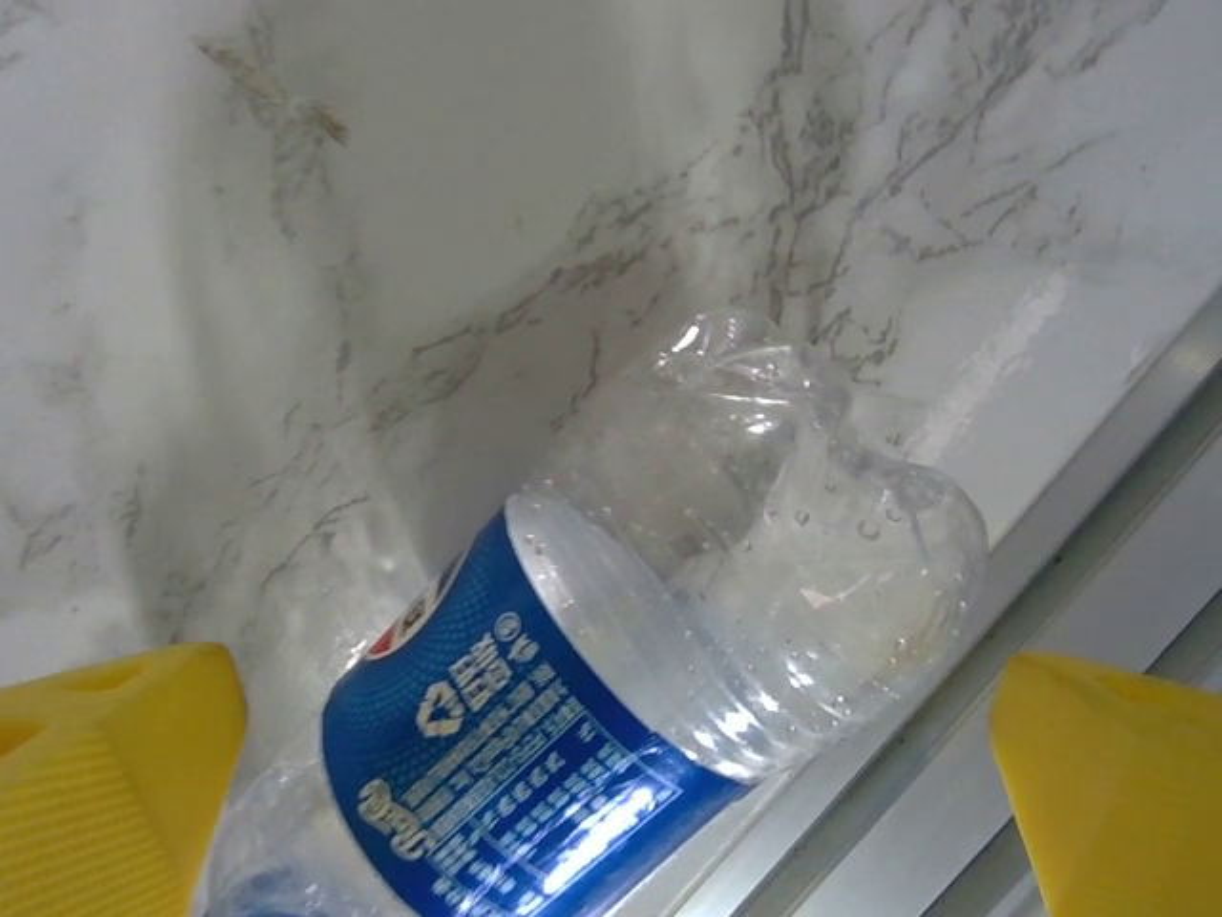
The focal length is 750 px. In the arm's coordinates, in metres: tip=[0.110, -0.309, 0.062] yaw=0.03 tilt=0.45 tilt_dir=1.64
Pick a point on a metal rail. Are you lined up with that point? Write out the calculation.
Metal rail: pixel (1070, 516)
Spot straight below the gripper: (615, 688)
Offset right in the picture: about 0.086 m
Offset up in the picture: about 0.015 m
Picture right, in the arm's axes = (cos(yaw), sin(yaw)) = (cos(0.03), sin(0.03)) = (1.000, 0.030)
Picture up, in the arm's axes = (-sin(yaw), cos(yaw)) = (-0.030, 1.000)
Move = offset right * picture right + offset up * picture up = 0.086 * (1.000, 0.030) + 0.015 * (-0.030, 1.000) = (0.086, 0.018) m
New position = tip + move = (0.110, -0.309) + (0.086, 0.018) = (0.196, -0.291) m
Length of the move = sqrt(0.086^2 + 0.018^2) = 0.088 m
Lined up (within 0.02 m)? 0.088 >= 0.02, so no
